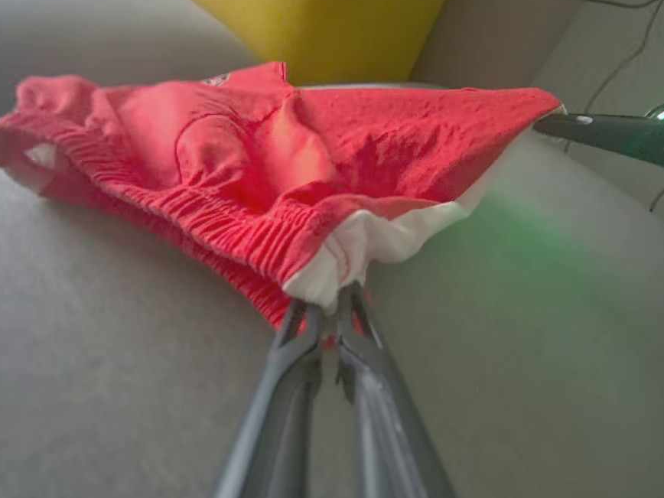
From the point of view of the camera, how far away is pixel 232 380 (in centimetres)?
14.0

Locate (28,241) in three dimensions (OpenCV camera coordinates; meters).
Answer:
(-0.127, -0.003, 0.152)

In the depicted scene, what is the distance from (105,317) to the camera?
0.140m

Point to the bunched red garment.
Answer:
(266, 156)

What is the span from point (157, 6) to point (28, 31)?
0.586 ft

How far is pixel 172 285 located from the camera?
0.160 meters

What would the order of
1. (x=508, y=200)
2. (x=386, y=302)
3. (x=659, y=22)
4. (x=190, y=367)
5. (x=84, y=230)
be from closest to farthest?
1. (x=190, y=367)
2. (x=84, y=230)
3. (x=386, y=302)
4. (x=508, y=200)
5. (x=659, y=22)

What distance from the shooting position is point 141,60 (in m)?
0.448

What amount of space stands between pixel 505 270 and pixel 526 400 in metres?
0.100

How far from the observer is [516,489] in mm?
158

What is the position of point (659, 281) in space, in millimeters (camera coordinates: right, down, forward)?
(336, 33, 377)

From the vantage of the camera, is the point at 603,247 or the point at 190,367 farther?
the point at 603,247

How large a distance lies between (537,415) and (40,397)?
21.7 cm

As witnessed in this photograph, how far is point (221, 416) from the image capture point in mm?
130

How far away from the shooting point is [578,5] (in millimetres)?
643

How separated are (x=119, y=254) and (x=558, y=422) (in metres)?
0.233

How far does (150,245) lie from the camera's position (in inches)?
6.72

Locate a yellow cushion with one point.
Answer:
(311,11)
